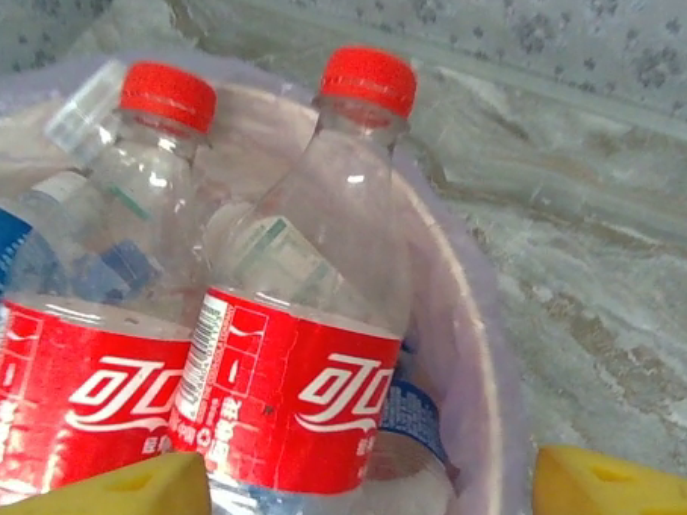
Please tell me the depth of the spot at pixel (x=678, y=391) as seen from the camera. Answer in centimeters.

42.6 centimeters.

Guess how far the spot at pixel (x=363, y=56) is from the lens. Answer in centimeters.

18.0 centimeters.

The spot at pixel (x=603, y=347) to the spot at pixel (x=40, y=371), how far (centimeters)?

40.6 centimeters.

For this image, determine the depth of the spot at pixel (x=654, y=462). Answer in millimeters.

409 millimeters.

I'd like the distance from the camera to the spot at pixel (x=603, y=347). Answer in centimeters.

45.1 centimeters.

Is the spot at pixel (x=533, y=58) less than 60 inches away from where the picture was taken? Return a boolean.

True

